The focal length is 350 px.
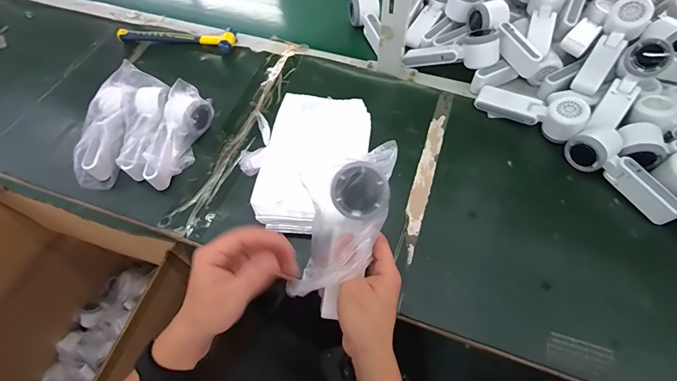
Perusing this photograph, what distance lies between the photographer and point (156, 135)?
1.813 feet

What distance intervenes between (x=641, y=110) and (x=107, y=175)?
2.751 ft

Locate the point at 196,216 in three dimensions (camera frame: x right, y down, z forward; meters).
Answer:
(-0.214, 0.039, 0.529)

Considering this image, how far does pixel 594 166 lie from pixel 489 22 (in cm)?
29.8

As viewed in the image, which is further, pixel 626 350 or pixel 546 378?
pixel 546 378

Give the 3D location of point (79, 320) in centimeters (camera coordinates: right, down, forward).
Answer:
(-71.6, 36.0, 97.2)

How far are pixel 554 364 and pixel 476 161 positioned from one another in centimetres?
29.7

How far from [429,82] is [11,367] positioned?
1198 millimetres

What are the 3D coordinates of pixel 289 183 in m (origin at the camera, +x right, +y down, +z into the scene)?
(-0.069, -0.010, 0.498)

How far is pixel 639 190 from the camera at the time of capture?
1.655 feet

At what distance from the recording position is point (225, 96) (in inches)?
25.68

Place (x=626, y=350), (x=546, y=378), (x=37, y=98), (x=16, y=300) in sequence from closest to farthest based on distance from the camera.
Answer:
(x=626, y=350) → (x=37, y=98) → (x=16, y=300) → (x=546, y=378)

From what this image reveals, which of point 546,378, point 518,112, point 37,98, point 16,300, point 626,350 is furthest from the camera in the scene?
point 546,378

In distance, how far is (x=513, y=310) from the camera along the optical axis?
46.0cm

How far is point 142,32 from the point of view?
727 mm

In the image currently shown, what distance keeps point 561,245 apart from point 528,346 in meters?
0.15

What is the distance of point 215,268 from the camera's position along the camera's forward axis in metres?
0.33

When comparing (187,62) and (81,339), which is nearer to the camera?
(187,62)

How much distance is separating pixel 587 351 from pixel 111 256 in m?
1.10

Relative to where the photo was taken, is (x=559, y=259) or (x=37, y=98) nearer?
(x=559, y=259)

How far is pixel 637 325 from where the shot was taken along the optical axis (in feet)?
1.45

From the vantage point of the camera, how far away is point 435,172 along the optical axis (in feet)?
1.83

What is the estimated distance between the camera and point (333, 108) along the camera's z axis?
1.889ft
